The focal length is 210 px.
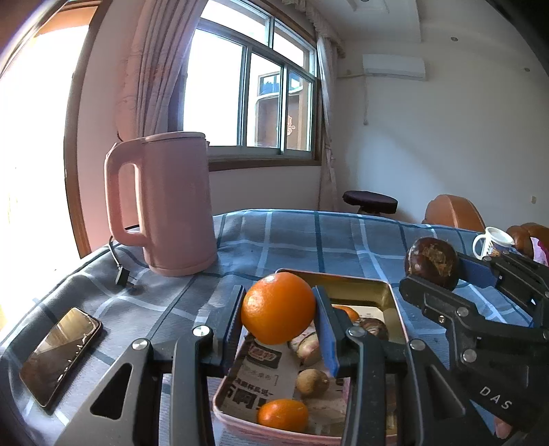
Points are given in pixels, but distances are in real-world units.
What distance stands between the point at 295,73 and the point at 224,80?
974mm

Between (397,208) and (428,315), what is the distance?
263.1 cm

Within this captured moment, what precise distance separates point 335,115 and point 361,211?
4.374 feet

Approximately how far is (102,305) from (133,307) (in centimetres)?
5.6

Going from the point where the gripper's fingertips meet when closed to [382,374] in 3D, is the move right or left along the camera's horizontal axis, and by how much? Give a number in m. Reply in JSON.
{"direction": "right", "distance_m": 0.035}

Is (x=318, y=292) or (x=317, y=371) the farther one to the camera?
(x=317, y=371)

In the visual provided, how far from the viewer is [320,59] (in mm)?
1691

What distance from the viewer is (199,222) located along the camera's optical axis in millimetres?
329

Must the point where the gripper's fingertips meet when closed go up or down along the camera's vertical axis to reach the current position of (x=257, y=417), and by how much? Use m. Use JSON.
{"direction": "down", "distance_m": 0.092}

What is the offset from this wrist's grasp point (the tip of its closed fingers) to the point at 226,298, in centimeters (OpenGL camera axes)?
(-6.7, -4.9, -14.1)

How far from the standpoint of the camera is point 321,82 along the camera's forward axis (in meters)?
1.893

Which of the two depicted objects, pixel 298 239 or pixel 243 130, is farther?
pixel 243 130

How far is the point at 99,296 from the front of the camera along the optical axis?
224 mm

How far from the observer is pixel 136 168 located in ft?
0.838

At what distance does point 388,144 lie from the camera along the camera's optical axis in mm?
2110

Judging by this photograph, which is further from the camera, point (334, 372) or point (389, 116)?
point (389, 116)

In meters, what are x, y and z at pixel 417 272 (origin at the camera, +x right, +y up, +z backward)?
(0.087, -0.022, -0.108)

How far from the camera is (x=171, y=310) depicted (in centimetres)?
23.3

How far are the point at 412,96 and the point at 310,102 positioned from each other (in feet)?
4.215

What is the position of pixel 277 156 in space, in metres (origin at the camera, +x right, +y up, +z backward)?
(0.008, 0.712, -1.778)

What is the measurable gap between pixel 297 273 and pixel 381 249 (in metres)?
0.238

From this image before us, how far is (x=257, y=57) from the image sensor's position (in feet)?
4.153

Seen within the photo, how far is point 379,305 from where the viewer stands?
0.251 meters

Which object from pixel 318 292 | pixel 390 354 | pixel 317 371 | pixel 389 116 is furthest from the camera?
pixel 389 116

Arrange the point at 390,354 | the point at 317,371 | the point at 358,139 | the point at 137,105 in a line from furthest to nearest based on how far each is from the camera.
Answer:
the point at 358,139 → the point at 137,105 → the point at 317,371 → the point at 390,354

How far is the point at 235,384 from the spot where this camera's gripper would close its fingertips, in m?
0.098

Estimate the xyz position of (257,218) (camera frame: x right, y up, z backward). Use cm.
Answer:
(-4.1, 4.0, -45.2)
